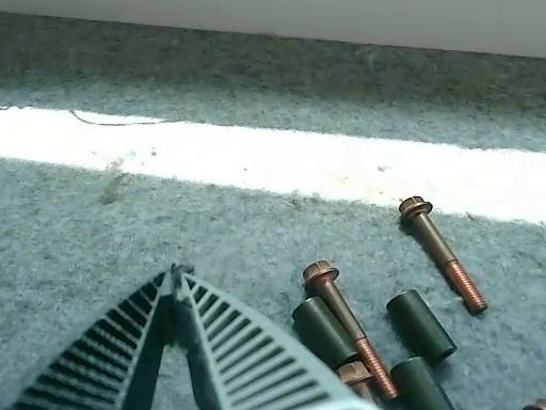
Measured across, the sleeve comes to 2.0 cm.
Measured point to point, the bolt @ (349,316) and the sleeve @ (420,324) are 3.4 cm apart.
